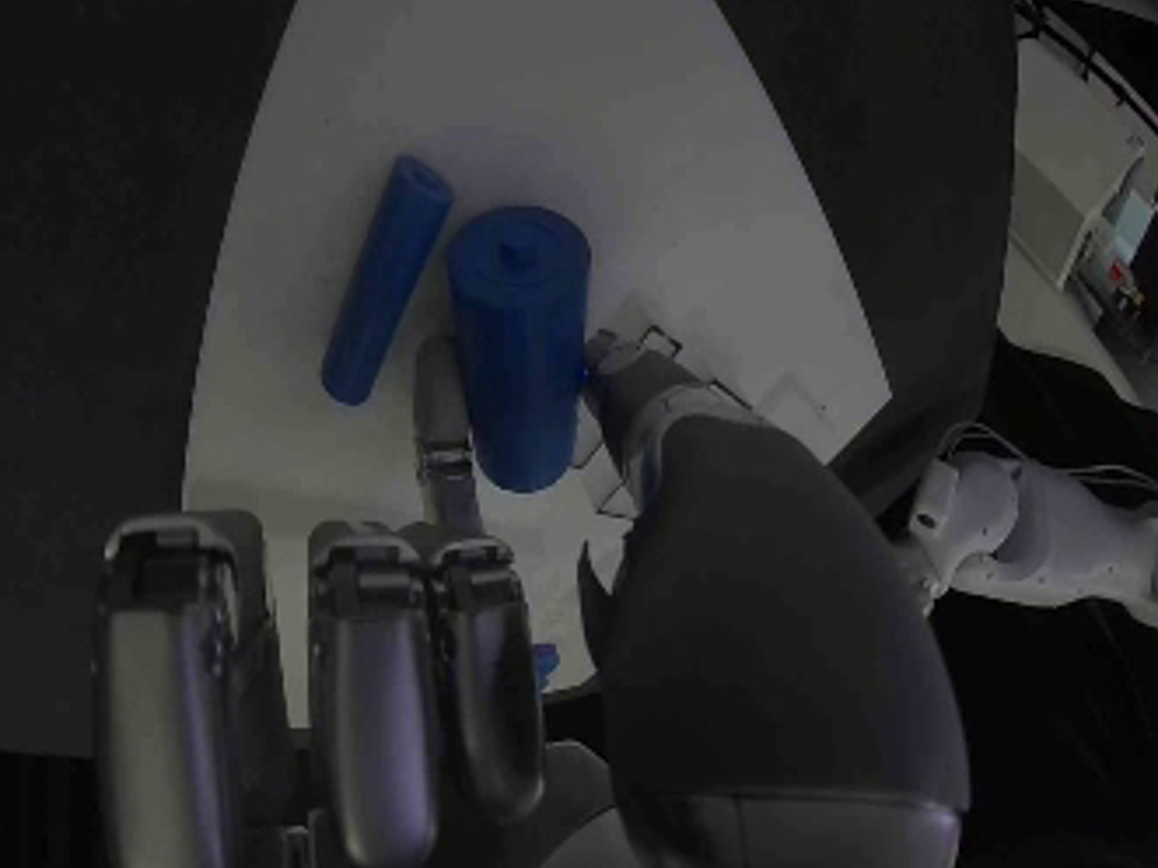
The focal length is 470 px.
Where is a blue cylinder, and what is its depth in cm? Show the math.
Pixel: (411, 215)
Endpoints: (339, 397), (428, 168)
Apparent size = sqrt((428 - 339)**2 + (397 - 168)**2) = 246 px
Actual size ~ 4.9 cm
Depth = focal length * actual size / apparent size = 470 * 4.9 / 246 = 9.4 cm
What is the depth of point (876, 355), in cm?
24.2
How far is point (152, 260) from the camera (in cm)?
8.2
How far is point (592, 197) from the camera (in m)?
0.12
